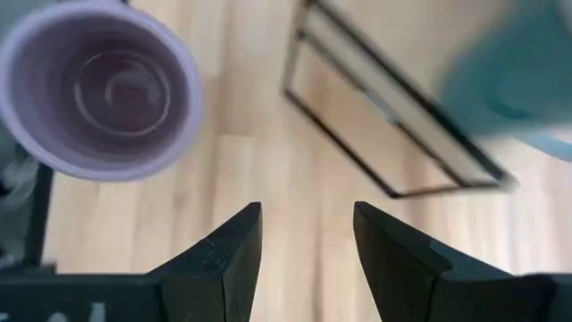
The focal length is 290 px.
Is the light blue mug to your left, gripper-wise? Return a boolean.

False

Camera distance of the light blue mug?

Approx. 18.1 centimeters.

how far is the light blue mug off the gripper line vertically in the hand cam

Up by 3.8 centimeters.

